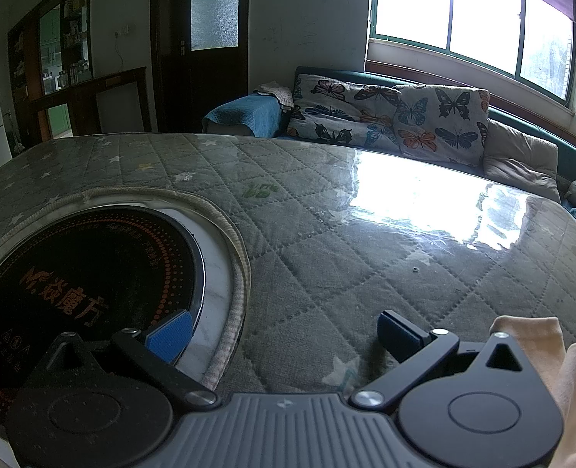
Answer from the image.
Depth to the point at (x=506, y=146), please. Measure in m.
1.236m
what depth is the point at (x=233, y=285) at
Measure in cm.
17.6cm
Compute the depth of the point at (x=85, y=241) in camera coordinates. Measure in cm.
20.8cm
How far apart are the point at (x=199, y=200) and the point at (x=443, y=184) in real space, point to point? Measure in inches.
11.1in
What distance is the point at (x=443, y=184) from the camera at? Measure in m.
0.313m
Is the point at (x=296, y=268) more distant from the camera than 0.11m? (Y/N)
Y
